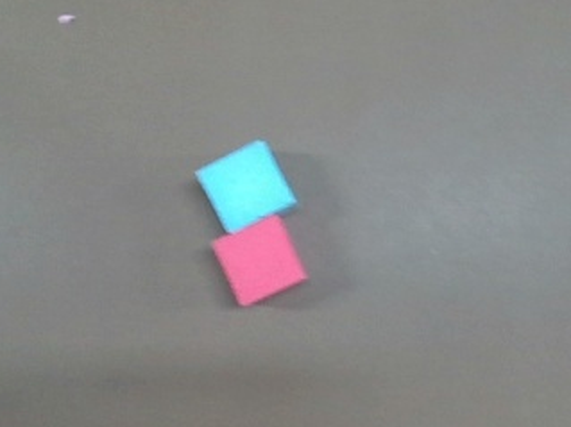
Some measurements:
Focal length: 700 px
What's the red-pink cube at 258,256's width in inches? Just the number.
2.4

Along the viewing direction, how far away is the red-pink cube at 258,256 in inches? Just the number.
22.8

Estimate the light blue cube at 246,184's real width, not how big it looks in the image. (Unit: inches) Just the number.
2.5

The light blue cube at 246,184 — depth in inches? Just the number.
22.6

